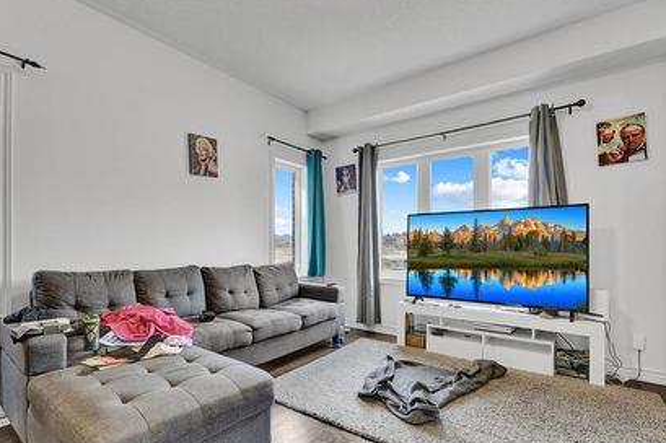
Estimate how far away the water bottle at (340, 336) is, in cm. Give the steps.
Edges: (339, 325), (339, 347)
Actual span ≈ 21.9 cm
Span in the image = 347 − 325 = 22 px
Focal length ≈ 350 px
Distance from the camera = focal length × actual span ÷ span in the image = 350 × 21.9 ÷ 22 = 348.4 cm
